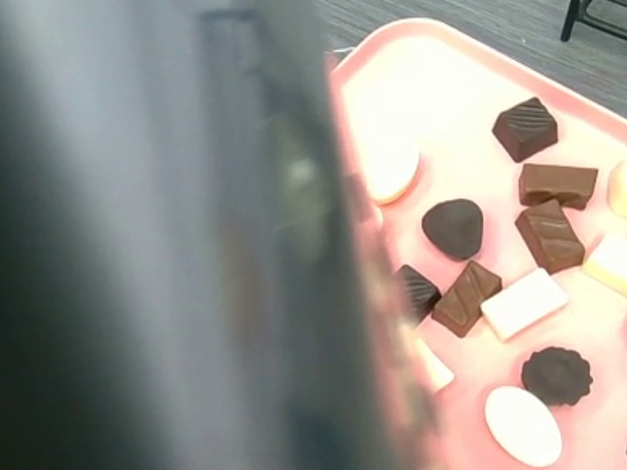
### Length of the chocolate?
Approximately 3.6 cm

### need distance the chocolate at (550, 236) to the pink tray at (445, 83)
Approximately 12.1 cm

### Along the viewing direction, how far away is the chocolate?
Approximately 31.8 cm

### Along the viewing direction, how far away is the pink tray?
Approximately 37.7 cm

